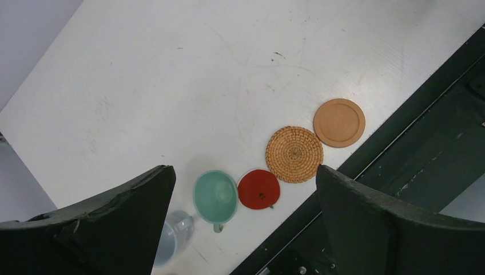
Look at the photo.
Give the mint green cup's coordinates in the camera frame, in mm, with axes x right, y down, z forward.
=> (-59, 121, 498)
